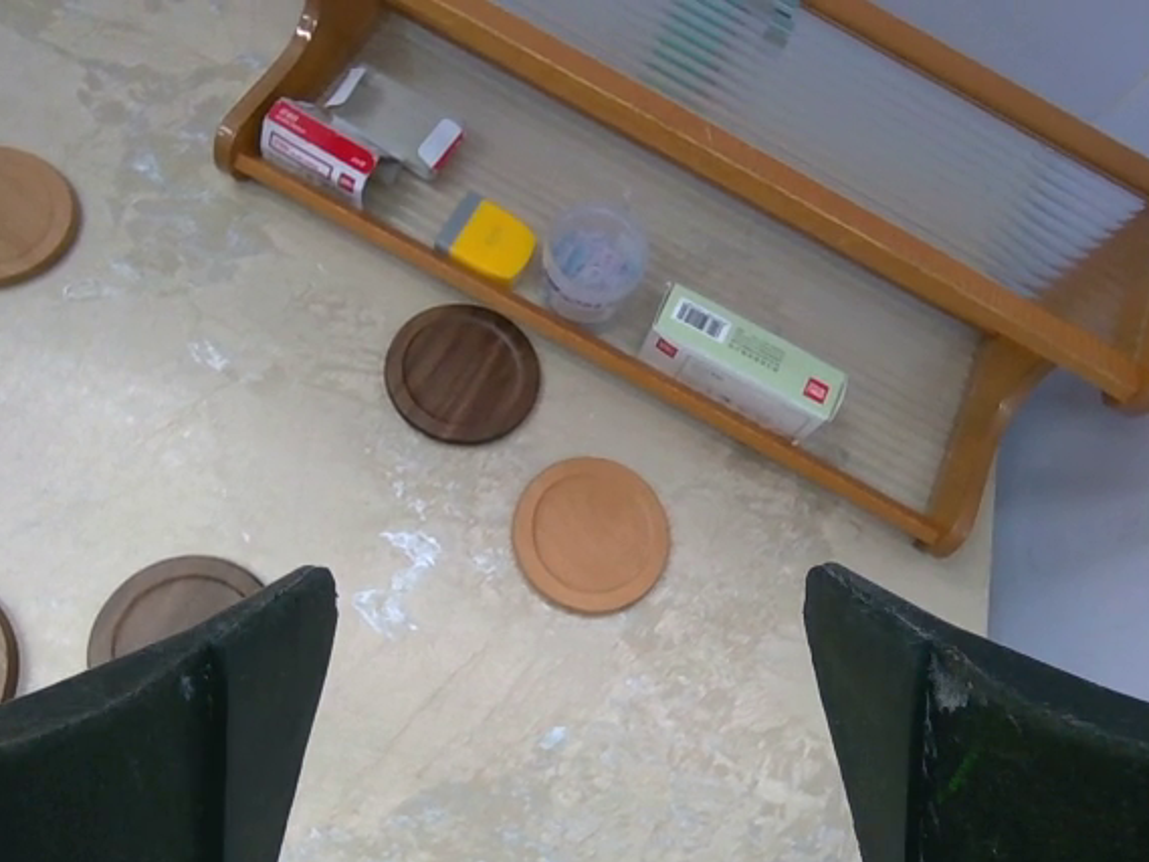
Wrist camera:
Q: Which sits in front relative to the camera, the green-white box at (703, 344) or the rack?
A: rack
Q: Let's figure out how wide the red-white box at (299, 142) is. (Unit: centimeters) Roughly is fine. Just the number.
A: 3
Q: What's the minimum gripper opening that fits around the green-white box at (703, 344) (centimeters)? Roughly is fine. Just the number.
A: 5
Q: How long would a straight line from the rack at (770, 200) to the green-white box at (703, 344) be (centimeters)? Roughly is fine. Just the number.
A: 9
